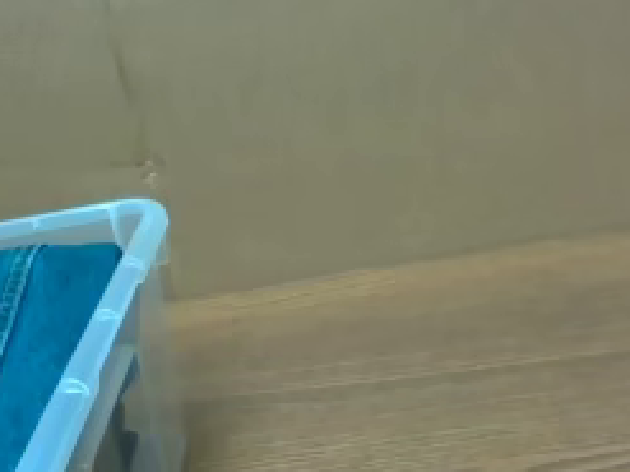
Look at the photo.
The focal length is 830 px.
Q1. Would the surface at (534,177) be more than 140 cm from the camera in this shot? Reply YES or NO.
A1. NO.

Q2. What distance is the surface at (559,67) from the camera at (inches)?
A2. Close to 23.8 in.

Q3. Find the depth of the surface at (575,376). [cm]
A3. The camera is 46.3 cm from the surface at (575,376).

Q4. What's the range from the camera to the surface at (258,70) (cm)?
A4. That's 59.3 cm.

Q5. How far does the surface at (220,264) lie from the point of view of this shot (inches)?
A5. It's 25.1 in away.

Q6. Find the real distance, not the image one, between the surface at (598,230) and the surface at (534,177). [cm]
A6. Somewhere around 6.4 cm.

